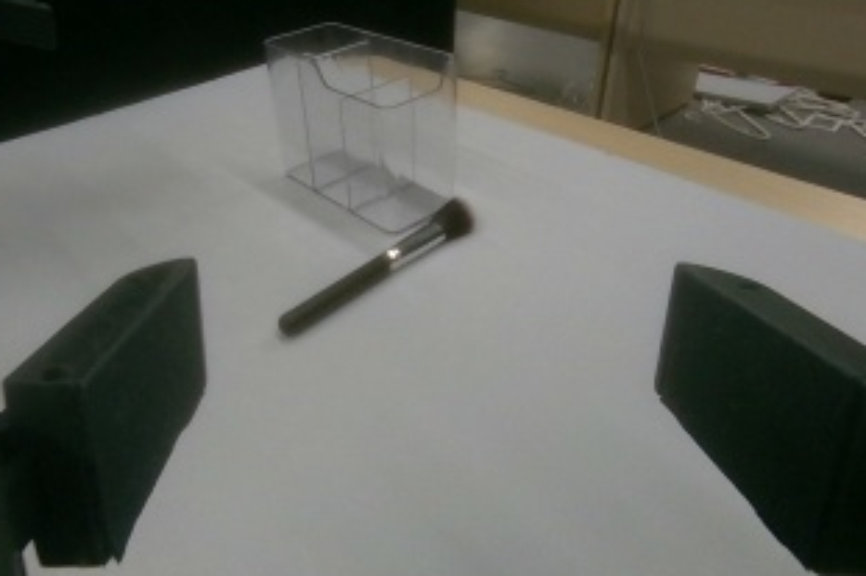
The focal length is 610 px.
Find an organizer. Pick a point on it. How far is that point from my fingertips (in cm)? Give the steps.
Where the fingertips would meet: at (422, 285), depth ≈ 11.2 cm
Organizer: at (349, 112), depth ≈ 35.9 cm
Ahead = object depth − fingertip depth = 35.9 − 11.2 = 24.7 cm
Right of the fingertips ≈ -2.4 cm
Down from the fingertips ≈ -8.8 cm
Straight-line distance = √(ahead² + right² + down²) = √(24.7² + (-2.4)² + (-8.8)²) = 26.3 cm
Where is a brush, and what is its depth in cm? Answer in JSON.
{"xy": [452, 224], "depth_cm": 38.4}
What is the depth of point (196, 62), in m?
0.952
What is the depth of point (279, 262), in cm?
36.8
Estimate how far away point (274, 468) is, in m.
0.252
